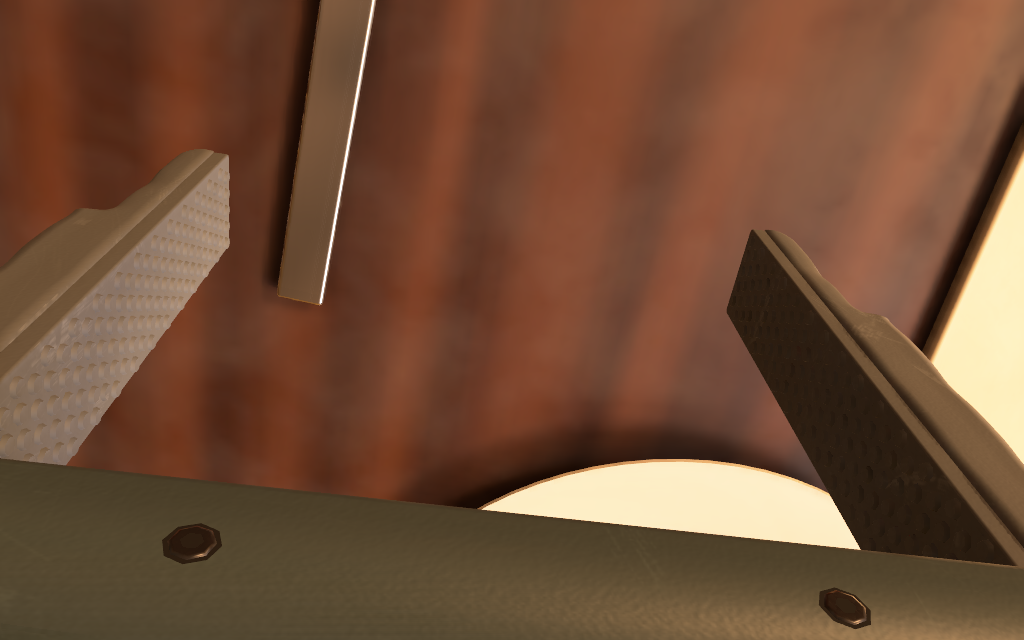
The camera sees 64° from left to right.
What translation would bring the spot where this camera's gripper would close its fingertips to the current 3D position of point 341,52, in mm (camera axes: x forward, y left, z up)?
(68, 52, 68)

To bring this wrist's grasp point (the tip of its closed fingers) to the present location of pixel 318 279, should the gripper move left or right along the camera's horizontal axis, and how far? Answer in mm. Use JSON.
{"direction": "left", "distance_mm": 68}

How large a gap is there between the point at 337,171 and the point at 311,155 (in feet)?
0.034

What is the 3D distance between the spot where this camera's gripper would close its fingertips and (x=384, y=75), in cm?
10.9

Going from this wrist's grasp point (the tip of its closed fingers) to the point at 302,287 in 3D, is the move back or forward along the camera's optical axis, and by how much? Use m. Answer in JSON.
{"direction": "forward", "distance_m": 0.106}

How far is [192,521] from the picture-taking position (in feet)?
0.238

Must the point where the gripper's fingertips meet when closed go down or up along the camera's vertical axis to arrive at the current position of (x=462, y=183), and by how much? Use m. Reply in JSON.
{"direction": "up", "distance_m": 0.030}

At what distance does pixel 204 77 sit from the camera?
0.285 m

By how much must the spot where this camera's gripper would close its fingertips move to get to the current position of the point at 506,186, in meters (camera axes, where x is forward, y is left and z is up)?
(0.098, -0.003, 0.029)

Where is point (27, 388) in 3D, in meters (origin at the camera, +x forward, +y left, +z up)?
(0.111, 0.066, -0.009)

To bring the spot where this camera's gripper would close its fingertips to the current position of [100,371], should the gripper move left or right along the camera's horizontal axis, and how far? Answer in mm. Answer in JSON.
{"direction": "left", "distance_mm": 62}

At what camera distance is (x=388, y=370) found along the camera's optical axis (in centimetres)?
34.1

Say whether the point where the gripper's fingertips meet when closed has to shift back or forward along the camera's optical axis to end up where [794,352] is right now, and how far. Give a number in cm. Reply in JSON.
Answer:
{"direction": "back", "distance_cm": 3.5}

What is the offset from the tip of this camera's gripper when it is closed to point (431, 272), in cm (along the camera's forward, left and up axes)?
(11.4, 2.6, -0.2)

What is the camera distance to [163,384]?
341 millimetres

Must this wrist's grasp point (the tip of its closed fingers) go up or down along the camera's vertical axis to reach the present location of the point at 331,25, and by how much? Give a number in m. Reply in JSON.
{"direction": "up", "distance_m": 0.076}

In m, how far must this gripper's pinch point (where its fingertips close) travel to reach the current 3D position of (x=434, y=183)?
0.104

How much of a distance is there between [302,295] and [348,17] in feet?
0.341

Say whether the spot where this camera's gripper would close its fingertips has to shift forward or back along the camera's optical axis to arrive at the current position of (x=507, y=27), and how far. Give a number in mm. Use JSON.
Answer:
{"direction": "forward", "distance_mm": 73}
